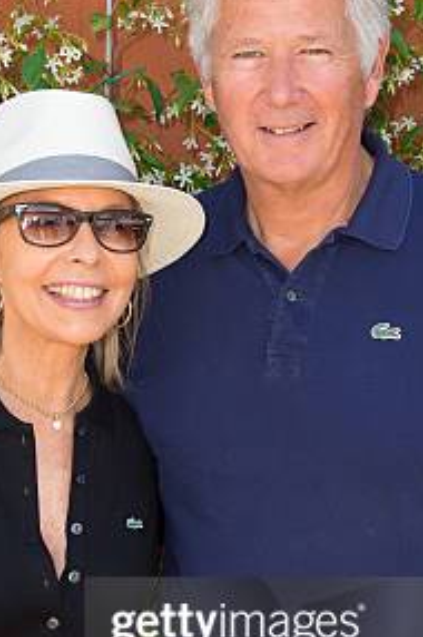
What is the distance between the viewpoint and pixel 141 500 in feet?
7.50

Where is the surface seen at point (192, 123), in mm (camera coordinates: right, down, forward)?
(-44, -452, 3089)

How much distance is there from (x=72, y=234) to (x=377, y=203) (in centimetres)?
55

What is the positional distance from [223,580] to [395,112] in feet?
4.53

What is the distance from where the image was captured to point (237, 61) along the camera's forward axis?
2.34 m

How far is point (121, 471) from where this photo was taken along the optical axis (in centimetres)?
228

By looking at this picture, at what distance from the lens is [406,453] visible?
219 centimetres

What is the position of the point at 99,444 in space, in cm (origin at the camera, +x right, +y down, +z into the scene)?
(-20, 22, 226)

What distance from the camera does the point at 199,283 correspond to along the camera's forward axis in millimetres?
2433

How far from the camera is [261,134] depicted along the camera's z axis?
2303 millimetres

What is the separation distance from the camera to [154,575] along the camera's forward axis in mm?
2332

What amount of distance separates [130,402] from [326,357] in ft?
1.29

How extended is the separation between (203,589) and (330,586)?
0.24 meters

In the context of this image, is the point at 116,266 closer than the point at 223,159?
Yes

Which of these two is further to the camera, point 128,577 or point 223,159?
point 223,159

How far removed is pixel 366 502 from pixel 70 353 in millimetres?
563

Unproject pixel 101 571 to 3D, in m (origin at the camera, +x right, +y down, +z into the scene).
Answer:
(-0.18, 0.42, 2.16)

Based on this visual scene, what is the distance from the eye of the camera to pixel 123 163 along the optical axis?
2.29 metres

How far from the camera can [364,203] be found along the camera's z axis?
2333 millimetres

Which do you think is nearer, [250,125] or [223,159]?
[250,125]

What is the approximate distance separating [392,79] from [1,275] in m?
1.21
